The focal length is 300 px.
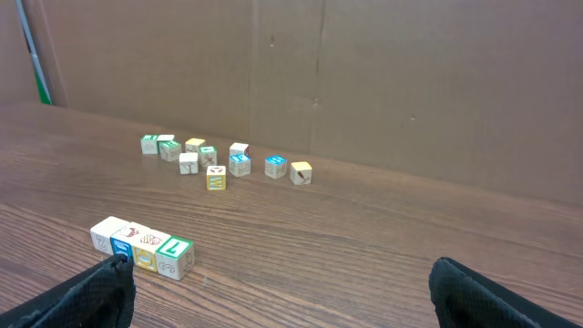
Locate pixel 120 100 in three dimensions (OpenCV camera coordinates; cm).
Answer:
(-46.5, -17.2, 81.3)

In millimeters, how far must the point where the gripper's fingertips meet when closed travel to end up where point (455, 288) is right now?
49

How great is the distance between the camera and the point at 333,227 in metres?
0.424

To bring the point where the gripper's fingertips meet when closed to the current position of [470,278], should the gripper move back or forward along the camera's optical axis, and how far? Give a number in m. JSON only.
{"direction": "back", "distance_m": 0.018}

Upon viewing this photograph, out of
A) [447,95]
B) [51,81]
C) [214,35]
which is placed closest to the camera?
[447,95]

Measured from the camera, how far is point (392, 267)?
1.179ft

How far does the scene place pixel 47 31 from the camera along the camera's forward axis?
826 mm

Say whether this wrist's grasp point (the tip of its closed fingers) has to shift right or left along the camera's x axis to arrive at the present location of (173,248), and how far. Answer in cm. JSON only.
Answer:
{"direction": "left", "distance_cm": 12.4}

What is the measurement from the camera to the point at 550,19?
0.441 m

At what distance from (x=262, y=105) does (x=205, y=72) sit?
6.17 inches

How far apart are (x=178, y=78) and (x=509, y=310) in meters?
0.756

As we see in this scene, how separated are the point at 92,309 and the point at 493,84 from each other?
0.605m

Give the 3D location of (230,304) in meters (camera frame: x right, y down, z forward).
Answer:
(-0.058, 0.143, 0.297)

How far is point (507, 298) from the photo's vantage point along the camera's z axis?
2.62 inches

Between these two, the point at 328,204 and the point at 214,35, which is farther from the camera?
the point at 214,35

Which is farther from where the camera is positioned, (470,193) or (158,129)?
(158,129)

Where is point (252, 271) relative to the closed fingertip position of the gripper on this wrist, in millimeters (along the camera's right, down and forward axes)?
(-41, 91, 244)

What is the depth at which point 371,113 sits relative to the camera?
583 mm

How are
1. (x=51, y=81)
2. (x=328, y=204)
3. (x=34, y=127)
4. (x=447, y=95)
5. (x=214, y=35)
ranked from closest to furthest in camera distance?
(x=328, y=204)
(x=447, y=95)
(x=214, y=35)
(x=34, y=127)
(x=51, y=81)

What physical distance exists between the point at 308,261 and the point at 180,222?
0.609 ft

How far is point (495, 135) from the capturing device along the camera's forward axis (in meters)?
0.525

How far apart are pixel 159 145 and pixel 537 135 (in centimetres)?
69.6

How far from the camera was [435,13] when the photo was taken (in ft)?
1.592

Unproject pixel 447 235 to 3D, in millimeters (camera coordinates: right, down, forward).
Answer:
(230, 105, 424)

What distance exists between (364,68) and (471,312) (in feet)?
1.752

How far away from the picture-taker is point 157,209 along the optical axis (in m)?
0.434

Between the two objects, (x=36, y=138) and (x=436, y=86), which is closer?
(x=436, y=86)
